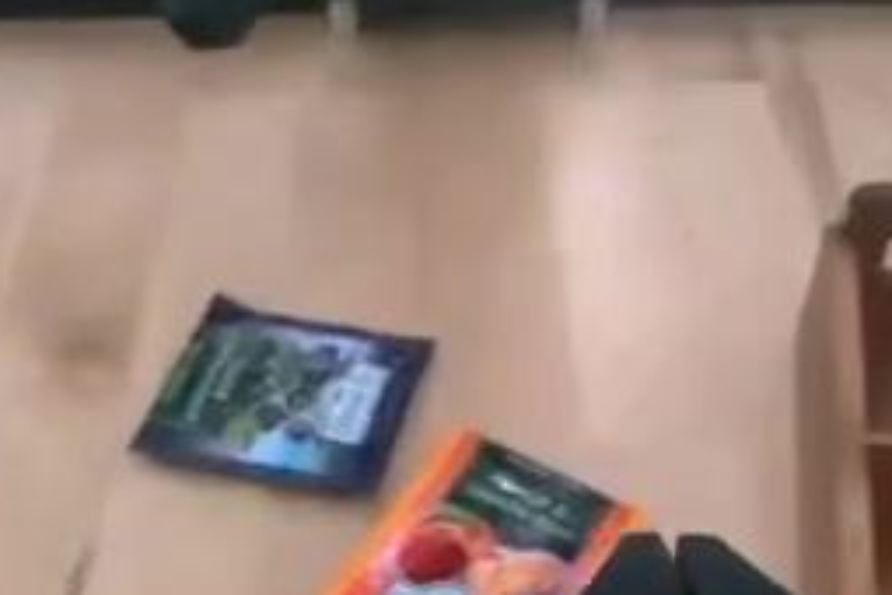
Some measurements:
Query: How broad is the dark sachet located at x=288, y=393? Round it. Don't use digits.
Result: Seven centimetres.
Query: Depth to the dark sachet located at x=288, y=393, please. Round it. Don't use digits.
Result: Thirty-five centimetres.
